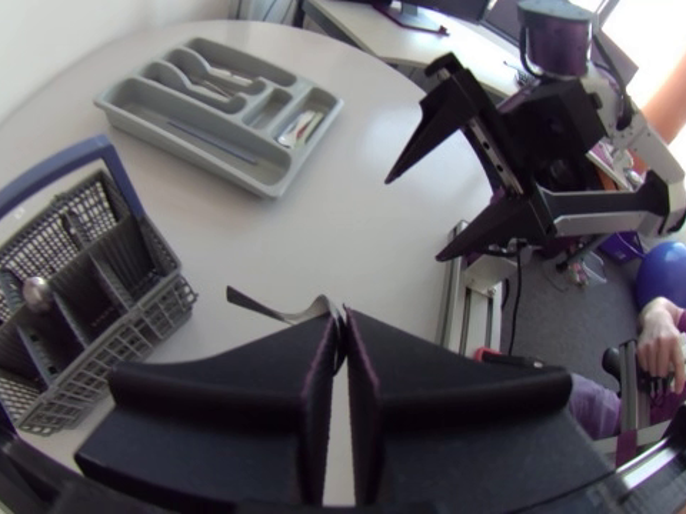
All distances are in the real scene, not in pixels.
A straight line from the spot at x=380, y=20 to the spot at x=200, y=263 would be 115.8 cm long.
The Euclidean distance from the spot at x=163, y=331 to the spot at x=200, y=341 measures 4.9 cm.
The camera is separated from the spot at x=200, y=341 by 32.0 cm.
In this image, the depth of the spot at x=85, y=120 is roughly 39.5 cm.
